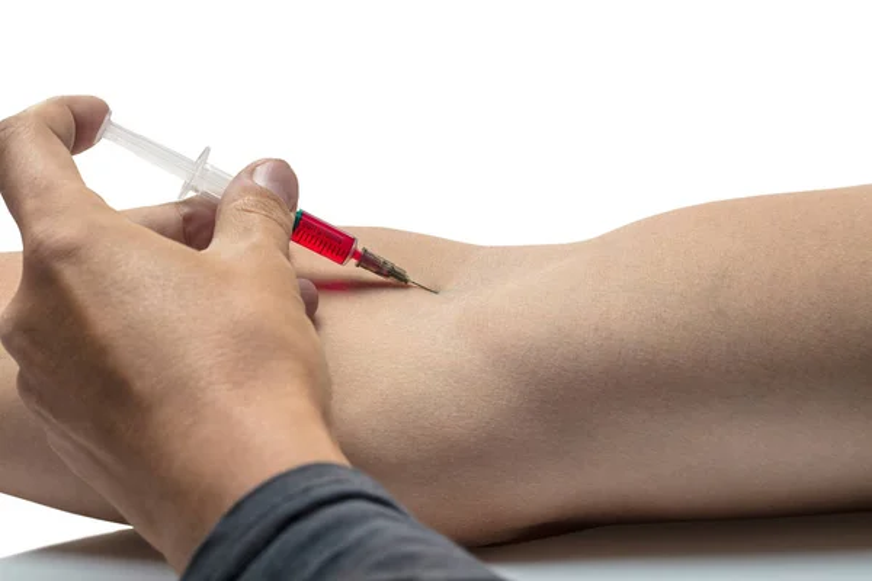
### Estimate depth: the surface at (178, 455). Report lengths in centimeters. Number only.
25.0

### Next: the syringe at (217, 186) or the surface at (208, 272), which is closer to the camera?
surface at (208, 272)

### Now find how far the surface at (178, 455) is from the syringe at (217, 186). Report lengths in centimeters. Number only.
9.1

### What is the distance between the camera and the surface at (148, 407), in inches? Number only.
10.1

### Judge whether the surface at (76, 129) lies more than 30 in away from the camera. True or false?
false

